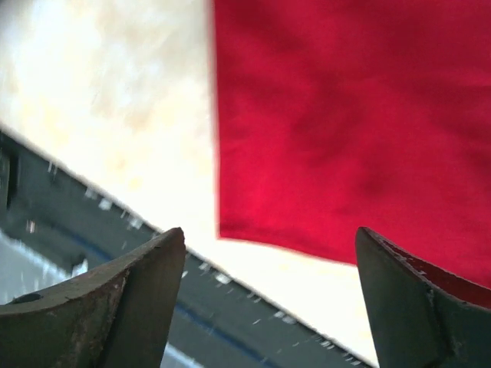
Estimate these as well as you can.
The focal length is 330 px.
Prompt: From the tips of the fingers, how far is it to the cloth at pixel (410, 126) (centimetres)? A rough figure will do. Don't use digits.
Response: eleven centimetres

